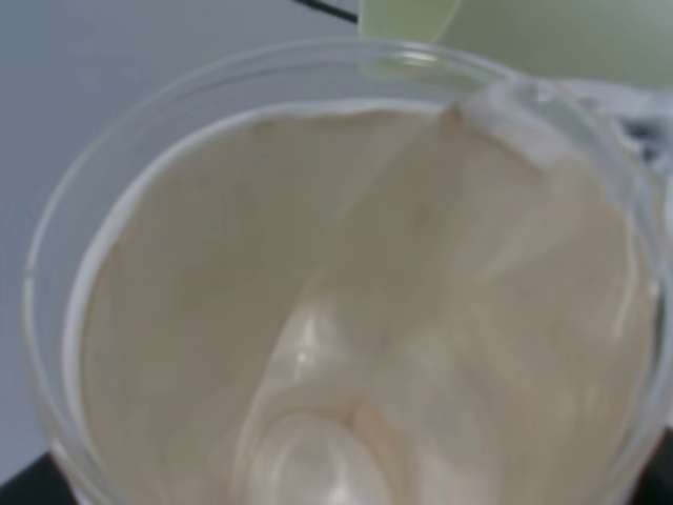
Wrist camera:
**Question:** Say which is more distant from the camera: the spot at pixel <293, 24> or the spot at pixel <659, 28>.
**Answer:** The spot at pixel <293, 24>.

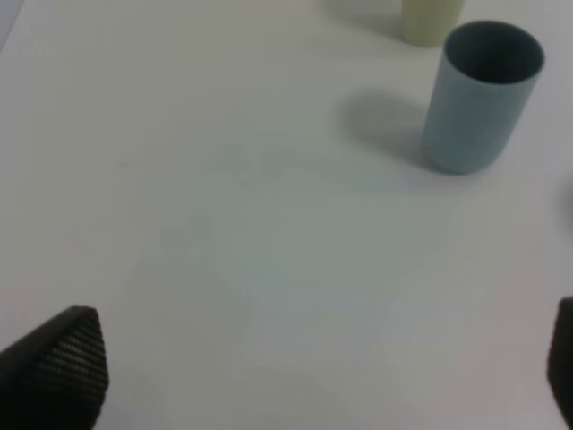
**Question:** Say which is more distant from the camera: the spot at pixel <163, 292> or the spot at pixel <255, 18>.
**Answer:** The spot at pixel <255, 18>.

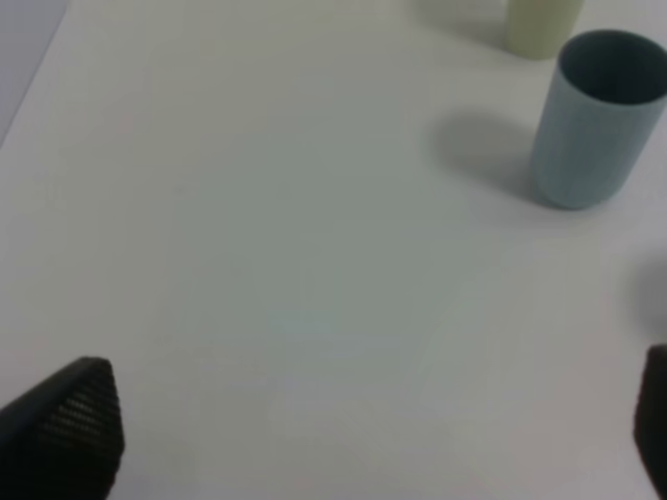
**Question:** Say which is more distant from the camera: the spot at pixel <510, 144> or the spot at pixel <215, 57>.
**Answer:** The spot at pixel <215, 57>.

